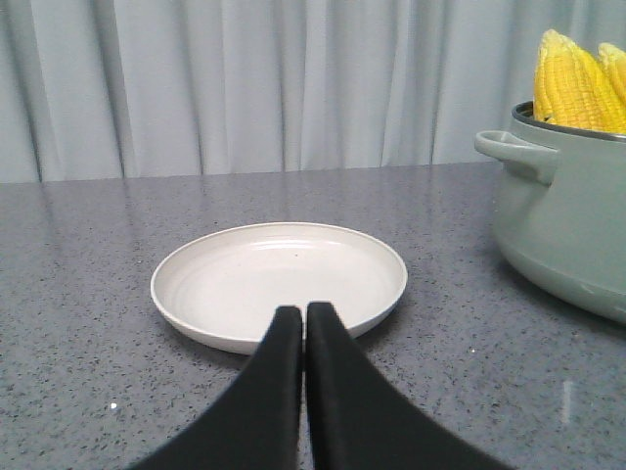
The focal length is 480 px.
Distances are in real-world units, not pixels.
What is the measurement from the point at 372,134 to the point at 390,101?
0.196ft

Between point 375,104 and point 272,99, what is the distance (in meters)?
0.16

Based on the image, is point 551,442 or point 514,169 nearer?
point 551,442

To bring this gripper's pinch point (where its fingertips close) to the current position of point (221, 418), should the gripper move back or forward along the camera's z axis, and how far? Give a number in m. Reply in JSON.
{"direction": "back", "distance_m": 0.049}

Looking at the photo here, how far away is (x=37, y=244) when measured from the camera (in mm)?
525

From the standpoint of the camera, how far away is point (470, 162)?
2.642 ft

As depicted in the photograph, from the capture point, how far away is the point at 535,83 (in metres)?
0.42

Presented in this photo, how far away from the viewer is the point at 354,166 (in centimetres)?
79.8

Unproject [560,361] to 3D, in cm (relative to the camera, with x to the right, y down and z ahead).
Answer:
(16.7, 9.4, 31.5)

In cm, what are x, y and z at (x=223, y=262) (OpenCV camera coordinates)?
(-7.0, 4.2, 43.5)

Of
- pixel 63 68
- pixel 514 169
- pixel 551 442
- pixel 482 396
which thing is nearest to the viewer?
pixel 551 442

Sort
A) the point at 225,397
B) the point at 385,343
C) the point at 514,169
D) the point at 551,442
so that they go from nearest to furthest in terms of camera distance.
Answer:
the point at 225,397 < the point at 551,442 < the point at 385,343 < the point at 514,169

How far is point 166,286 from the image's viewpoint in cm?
38.2

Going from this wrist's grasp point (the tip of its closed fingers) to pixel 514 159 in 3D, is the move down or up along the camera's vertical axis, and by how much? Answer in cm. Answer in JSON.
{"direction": "up", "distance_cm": 7.0}

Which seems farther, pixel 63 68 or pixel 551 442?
pixel 63 68

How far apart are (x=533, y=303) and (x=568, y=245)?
6.7cm

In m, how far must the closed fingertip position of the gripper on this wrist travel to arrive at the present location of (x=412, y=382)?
0.20

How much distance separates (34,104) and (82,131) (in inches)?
3.35

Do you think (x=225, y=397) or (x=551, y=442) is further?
(x=551, y=442)

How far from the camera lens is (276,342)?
0.314 feet

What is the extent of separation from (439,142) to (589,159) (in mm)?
484

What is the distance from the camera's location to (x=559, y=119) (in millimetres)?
382

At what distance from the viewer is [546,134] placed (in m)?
0.34

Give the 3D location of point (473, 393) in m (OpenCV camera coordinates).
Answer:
(0.102, 0.105, 0.290)

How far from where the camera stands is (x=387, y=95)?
2.501 ft

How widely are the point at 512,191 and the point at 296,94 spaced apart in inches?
17.65

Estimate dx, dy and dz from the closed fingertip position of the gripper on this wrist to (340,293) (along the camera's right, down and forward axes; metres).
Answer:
(0.031, 0.033, 0.271)
